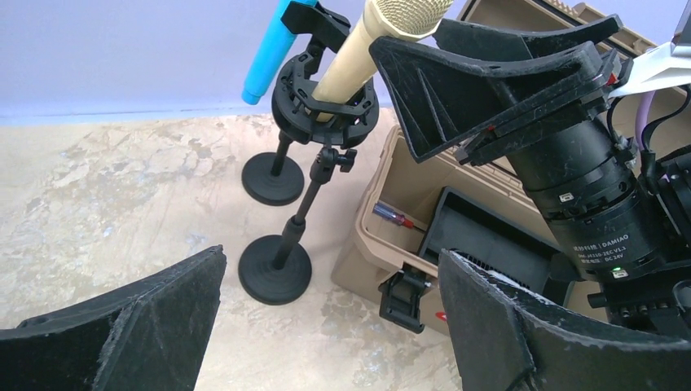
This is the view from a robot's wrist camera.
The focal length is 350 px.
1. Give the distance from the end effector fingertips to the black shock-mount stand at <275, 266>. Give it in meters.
About 0.390 meters.
